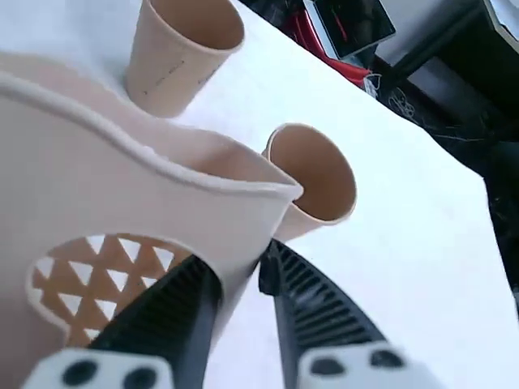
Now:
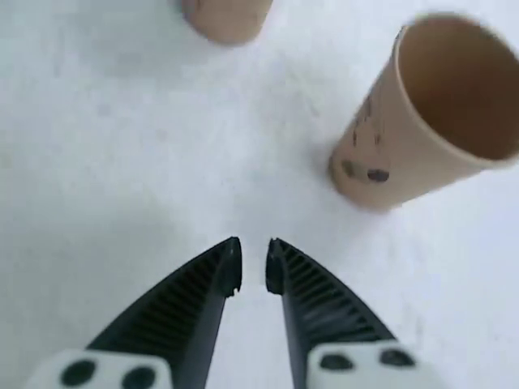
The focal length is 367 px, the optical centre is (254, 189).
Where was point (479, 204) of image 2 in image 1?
[321, 252]
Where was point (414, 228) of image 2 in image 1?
hidden
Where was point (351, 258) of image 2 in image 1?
hidden
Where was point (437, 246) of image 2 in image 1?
hidden
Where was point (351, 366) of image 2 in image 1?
on the gripper
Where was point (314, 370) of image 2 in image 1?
on the gripper
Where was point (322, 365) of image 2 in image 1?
on the gripper
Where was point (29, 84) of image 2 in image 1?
out of view
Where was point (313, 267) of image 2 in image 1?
on the gripper
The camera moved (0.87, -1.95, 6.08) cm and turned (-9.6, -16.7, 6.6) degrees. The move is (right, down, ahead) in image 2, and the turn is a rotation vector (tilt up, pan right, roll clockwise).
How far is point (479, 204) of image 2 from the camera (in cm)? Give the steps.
In image 1: (321, 252)
Lens distortion: small
Corrected for the turn = (321, 252) rotated by (9.6, 16.7, -6.6) degrees = (444, 178)
Parallax in x = 444 - 479 = -35 px
Pixels from centre = 444 - 254 = 190 px
Depth = (focal length * move right - pixels from centre * move ahead) / parallax = (367 * 0.87 - 190 * 6.08) / (-35) = (319.29 - 1155.2) / (-35) = -835.91 / (-35) = 23.9 cm
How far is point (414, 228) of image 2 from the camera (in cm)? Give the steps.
In image 1: hidden, so can't triangulate
Depth ≈ 22.7 cm
